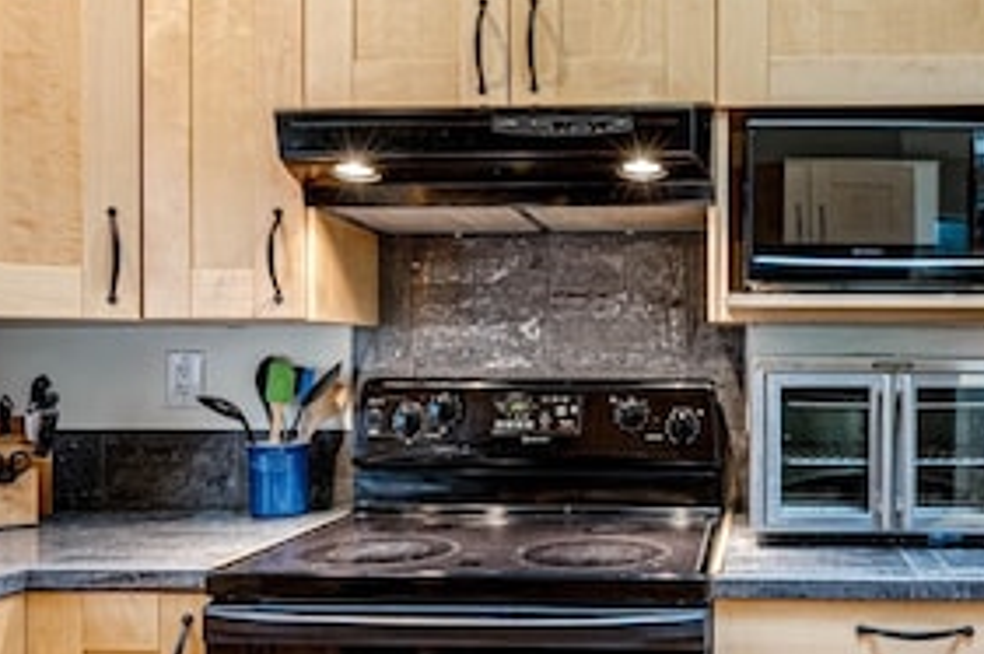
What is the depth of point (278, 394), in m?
2.377
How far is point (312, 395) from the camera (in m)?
2.404
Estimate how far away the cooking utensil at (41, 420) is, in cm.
233.2
